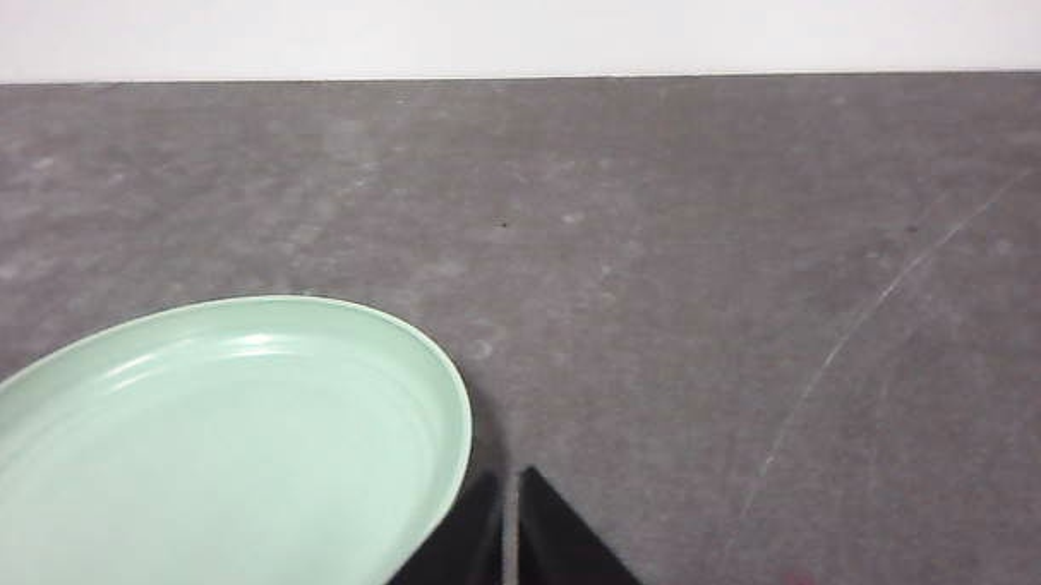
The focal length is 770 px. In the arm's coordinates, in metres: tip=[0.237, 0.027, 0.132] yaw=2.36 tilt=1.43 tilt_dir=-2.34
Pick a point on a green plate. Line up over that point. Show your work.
Green plate: pixel (201, 482)
Where the gripper would land: below the image
Offset right in the image ≈ -0.129 m
Offset up in the image ≈ 0.131 m
Image right, in the arm's axes = (cos(yaw), sin(yaw)) = (cos(2.36), sin(2.36)) = (-0.710, 0.704)
Image up, in the arm's axes = (-sin(yaw), cos(yaw)) = (-0.704, -0.710)
Move = offset right · image right + offset up · image up = -0.129 · (-0.710, 0.704) + 0.131 · (-0.704, -0.710) = (-0.001, -0.184) m
Goal = tip + move = (0.237, 0.027) + (-0.001, -0.184) = (0.236, -0.157) m
Length of the move = √((-0.001)² + (-0.184)²) = 0.184 m
Lined up before moving (within 0.02 m)? 0.184 ≥ 0.02, so no
